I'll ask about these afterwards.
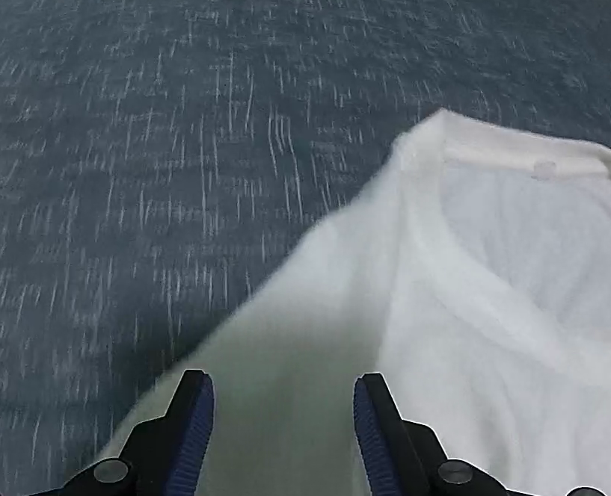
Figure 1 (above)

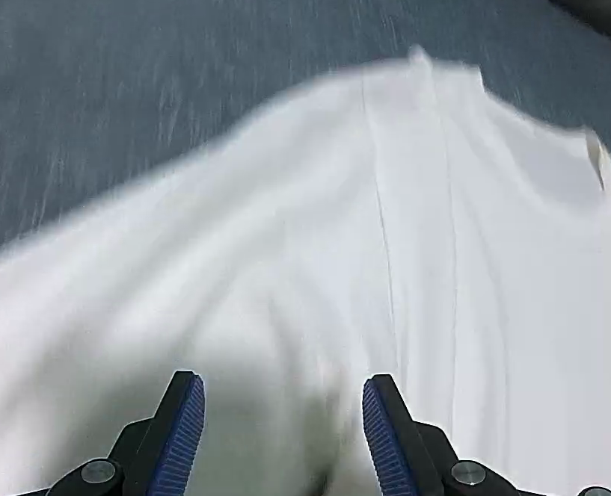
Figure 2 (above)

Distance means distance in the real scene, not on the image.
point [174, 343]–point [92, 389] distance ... 0.03 m
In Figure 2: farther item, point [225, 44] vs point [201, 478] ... Point [225, 44]
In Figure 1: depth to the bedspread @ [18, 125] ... 0.17 m
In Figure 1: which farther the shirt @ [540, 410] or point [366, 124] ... Point [366, 124]
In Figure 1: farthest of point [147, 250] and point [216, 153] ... Point [216, 153]
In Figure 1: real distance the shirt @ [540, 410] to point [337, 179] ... 0.13 m
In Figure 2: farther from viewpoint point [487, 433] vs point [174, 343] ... Point [487, 433]
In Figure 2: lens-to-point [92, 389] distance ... 0.14 m
